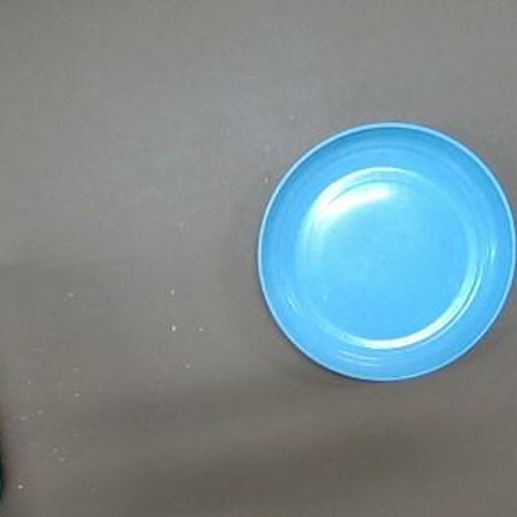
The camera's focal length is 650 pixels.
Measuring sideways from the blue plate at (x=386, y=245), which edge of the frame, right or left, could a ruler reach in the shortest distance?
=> right
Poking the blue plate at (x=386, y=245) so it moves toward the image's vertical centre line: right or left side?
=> right
